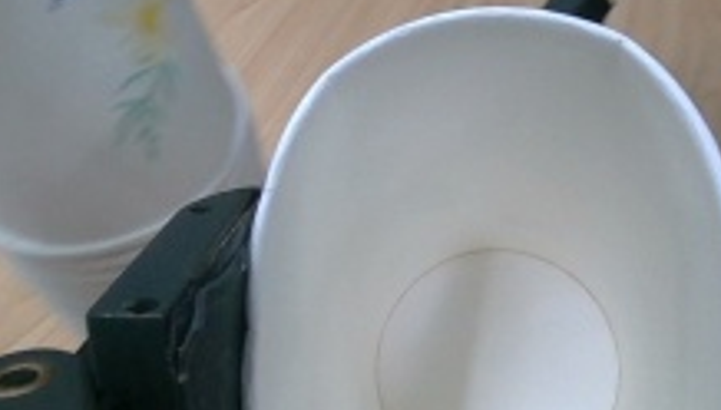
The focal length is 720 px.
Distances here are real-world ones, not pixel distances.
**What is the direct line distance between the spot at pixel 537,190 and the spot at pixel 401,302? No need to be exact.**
~3 cm.

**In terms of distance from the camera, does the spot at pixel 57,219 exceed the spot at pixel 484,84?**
Yes.

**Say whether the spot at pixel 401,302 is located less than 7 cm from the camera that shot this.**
No.

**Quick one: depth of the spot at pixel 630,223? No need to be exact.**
~11 cm.

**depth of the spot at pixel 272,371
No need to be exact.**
~9 cm.

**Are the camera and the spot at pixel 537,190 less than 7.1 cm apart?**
No.

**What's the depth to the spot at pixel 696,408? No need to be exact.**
~9 cm.

